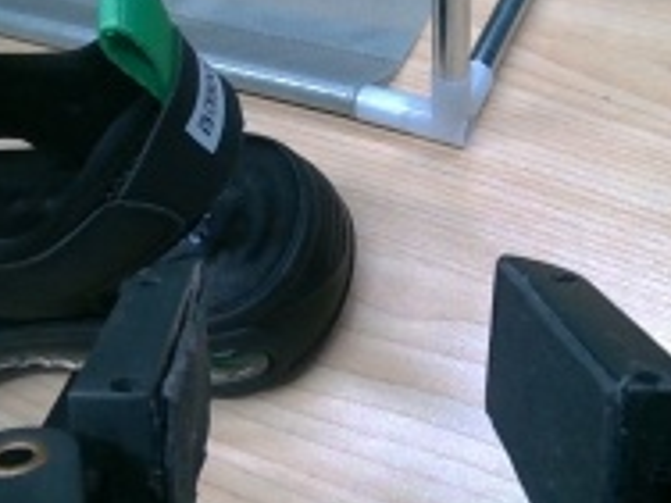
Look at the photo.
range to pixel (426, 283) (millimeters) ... 213
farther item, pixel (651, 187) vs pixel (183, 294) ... pixel (651, 187)
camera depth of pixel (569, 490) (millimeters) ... 82
